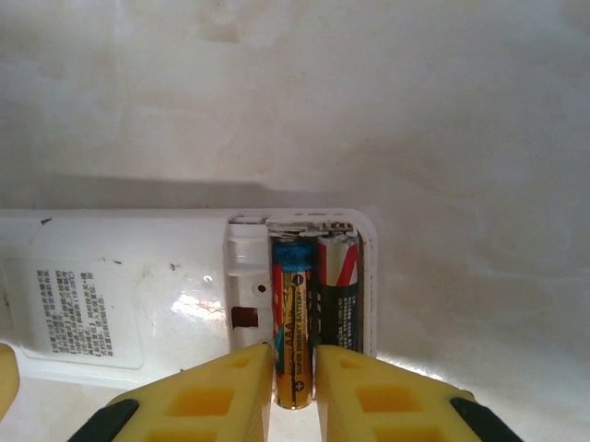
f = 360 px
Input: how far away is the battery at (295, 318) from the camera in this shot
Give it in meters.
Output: It's roughly 0.088 meters from the lens.
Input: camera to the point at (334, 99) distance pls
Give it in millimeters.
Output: Approximately 89 millimeters.
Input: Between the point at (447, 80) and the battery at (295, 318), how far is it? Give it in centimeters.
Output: Approximately 6.6 centimeters.
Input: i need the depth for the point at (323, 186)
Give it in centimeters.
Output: Maybe 9.4 centimeters.
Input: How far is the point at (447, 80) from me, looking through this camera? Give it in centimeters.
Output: Approximately 8.3 centimeters.
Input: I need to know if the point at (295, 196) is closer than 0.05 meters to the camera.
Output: Nope.
